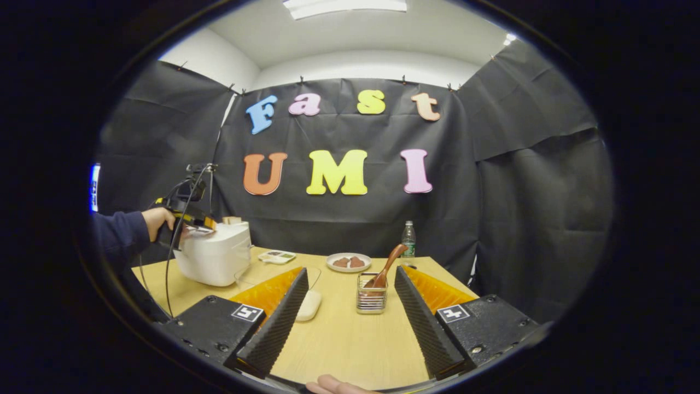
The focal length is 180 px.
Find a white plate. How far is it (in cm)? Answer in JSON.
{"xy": [334, 258], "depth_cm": 80.1}
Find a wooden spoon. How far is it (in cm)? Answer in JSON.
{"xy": [378, 282], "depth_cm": 40.1}
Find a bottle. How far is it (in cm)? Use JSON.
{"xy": [409, 233], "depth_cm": 74.2}
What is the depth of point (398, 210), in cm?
99.0
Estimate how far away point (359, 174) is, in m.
1.027
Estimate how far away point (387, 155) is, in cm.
103.1
